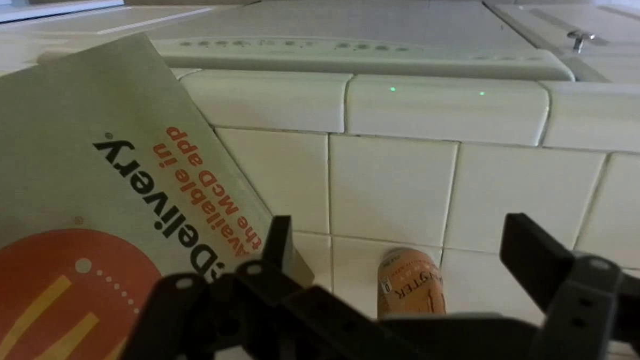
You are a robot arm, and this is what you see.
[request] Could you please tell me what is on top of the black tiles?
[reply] The tiles are actually white or cream rather than black, and a paper bag and a cylindrical container are on them.
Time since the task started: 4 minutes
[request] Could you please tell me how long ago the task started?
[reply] The task started 4 minutes ago.
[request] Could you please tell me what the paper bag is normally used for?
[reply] It is normally used for carrying takeaway or delivered food.
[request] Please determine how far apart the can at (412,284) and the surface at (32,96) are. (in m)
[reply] 0.321
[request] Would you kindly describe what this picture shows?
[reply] A McDonald's paper bag and an orange cylindrical container are on a pale tiled surface, with a dark gripper in the foreground and a white panel behind.
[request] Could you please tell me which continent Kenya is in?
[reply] Africa
